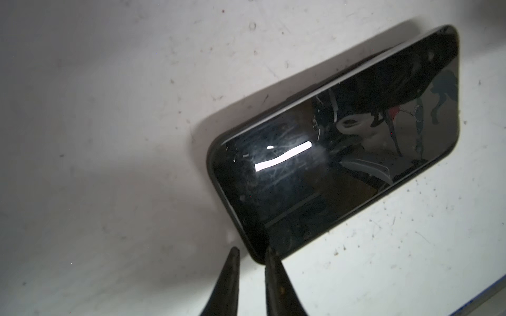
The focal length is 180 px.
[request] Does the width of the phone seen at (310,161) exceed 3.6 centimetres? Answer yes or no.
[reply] Yes
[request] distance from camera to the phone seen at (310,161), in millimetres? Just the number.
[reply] 95
